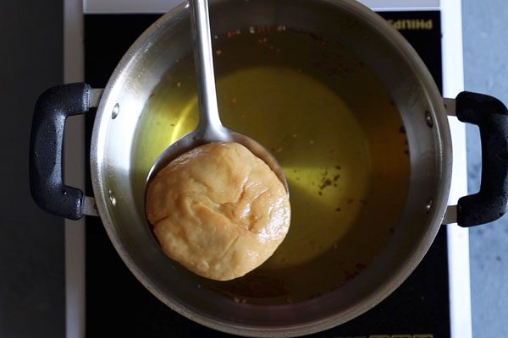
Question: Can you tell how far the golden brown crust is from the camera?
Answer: 56.7 centimetres.

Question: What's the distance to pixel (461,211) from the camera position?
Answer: 53.9 centimetres.

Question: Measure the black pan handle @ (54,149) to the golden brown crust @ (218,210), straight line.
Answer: 11.7 centimetres.

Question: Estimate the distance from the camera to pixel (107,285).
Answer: 58.9 centimetres.

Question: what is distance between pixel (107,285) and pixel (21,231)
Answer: 10.5 centimetres.

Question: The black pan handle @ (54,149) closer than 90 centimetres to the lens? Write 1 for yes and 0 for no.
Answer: 1

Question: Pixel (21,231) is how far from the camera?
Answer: 65.0 centimetres.

